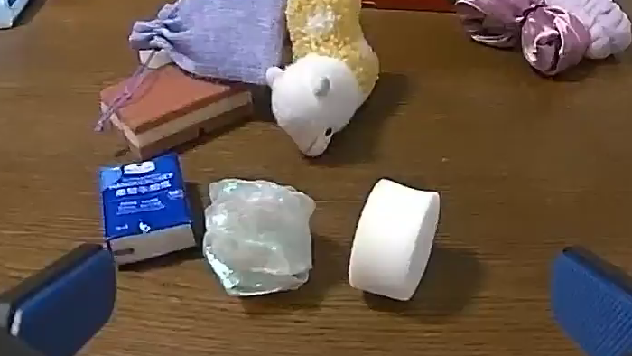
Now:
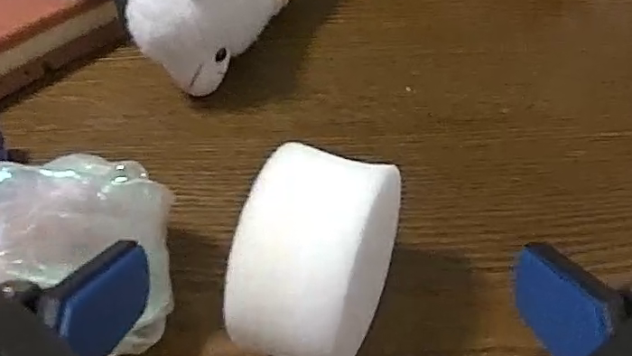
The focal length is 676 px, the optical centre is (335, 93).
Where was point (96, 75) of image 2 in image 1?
[239, 138]
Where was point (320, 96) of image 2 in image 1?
[389, 160]
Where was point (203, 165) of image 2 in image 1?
[317, 197]
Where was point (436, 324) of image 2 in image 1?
[455, 284]
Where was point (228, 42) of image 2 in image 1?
[333, 123]
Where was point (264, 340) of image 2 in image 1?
[368, 282]
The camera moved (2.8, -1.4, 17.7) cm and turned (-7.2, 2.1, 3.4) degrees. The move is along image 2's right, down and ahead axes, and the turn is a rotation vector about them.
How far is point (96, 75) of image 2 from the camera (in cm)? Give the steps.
In image 1: (239, 138)
Lens distortion: too large to triangulate
Depth ≈ 31.9 cm
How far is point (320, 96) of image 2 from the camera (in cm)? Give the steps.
In image 1: (389, 160)
Lens distortion: small
Without the rotation = (389, 160) rotated by (7.2, -2.1, -3.4) degrees = (365, 72)
Shift in x = 365 - 320 = 45 px
Pixels from centre = 365 - 335 = 30 px
Depth = (focal length × move right - pixels from centre × move ahead) / shift = (676 × 2.8 - 30 × 17.7) / 45 = (1892.8 - 531) / 45 = 1361.8 / 45 = 30.3 cm
